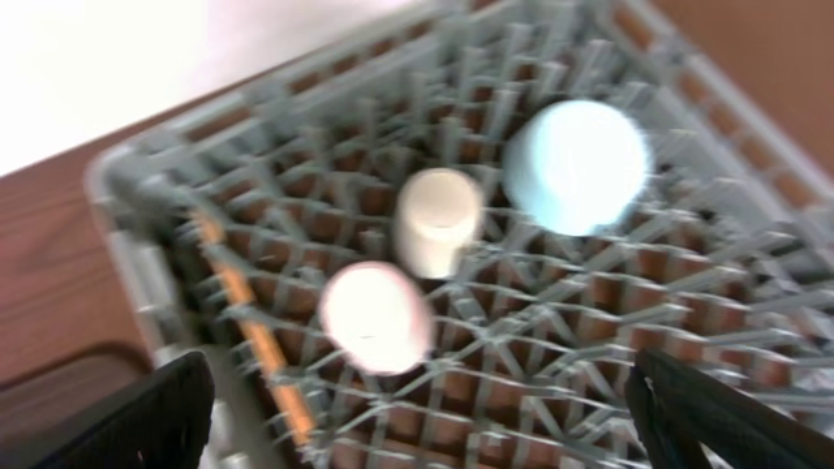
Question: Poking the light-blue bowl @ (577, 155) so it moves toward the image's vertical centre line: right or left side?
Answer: Right.

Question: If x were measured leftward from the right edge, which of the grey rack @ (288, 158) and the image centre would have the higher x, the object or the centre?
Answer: The object.

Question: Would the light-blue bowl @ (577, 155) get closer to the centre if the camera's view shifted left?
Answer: No.

